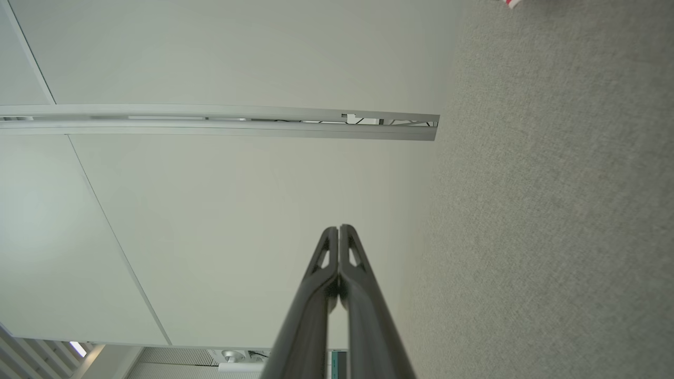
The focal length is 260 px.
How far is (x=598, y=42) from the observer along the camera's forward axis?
0.429 feet

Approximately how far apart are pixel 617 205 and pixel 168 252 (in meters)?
1.05

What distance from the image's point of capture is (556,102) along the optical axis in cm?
15.9

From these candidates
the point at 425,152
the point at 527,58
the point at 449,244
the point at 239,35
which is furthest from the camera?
the point at 425,152

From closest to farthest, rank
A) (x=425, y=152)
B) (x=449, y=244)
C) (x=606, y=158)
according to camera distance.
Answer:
(x=606, y=158) < (x=449, y=244) < (x=425, y=152)

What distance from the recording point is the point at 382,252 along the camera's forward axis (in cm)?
87.0

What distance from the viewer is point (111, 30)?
59.2 centimetres

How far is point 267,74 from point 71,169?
2.154ft

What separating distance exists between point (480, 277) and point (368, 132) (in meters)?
0.53

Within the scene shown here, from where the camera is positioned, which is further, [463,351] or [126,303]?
[126,303]

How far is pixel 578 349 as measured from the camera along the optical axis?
0.14 meters

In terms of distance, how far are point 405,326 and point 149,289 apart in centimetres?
97.3

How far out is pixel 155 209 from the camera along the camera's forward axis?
0.81m

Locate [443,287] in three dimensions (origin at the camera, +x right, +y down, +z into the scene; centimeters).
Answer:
(12.9, 9.4, 31.2)

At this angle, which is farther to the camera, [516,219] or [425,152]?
[425,152]

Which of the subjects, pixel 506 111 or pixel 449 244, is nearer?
pixel 506 111

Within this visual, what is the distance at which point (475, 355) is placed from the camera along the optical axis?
0.24 m

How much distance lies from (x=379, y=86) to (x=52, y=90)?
0.86m

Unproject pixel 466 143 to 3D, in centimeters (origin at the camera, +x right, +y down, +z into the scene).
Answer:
(13.9, -7.1, 27.6)

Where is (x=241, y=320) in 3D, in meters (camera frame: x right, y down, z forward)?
(-0.383, 0.450, 1.044)

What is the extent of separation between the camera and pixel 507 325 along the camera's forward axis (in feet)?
0.63

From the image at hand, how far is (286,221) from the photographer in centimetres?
82.3

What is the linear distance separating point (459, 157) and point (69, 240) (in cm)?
118.5
